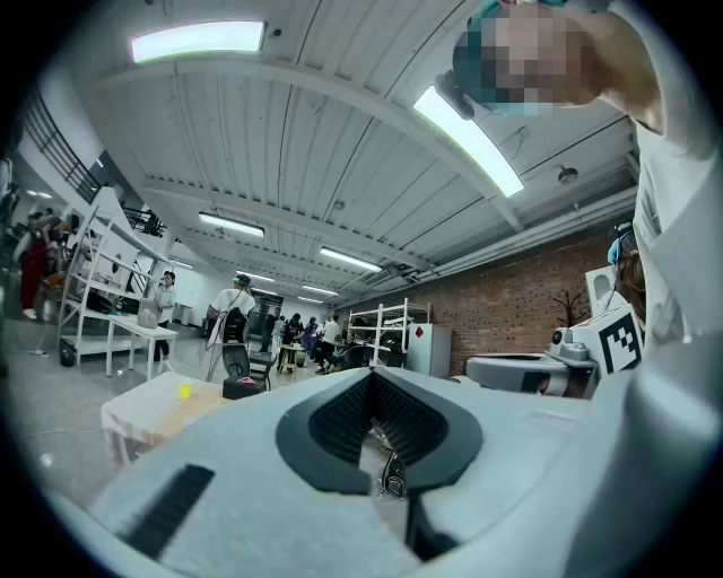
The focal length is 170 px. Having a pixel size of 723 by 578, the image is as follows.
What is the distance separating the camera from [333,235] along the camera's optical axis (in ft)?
8.734

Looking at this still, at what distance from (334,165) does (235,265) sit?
447.9 cm

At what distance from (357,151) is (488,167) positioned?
1215mm

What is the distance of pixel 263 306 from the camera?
4783mm

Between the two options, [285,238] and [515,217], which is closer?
[515,217]

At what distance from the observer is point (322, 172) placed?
1726mm

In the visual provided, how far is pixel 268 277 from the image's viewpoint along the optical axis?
15.005 feet

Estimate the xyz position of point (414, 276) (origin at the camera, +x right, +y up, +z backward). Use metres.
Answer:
(1.020, 0.202, -3.480)

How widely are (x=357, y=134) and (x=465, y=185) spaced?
1295 mm

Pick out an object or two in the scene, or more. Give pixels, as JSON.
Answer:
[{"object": "table", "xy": [141, 417]}]

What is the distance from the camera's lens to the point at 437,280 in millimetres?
3355

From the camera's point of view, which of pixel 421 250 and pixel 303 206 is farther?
pixel 421 250

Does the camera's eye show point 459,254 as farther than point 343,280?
No

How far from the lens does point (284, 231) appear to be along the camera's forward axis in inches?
119.52

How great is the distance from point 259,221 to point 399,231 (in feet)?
8.207

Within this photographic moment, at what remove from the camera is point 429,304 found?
131.38 inches

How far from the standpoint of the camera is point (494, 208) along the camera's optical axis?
181.5 centimetres

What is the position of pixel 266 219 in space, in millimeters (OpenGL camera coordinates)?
(-1740, 1166, -2653)
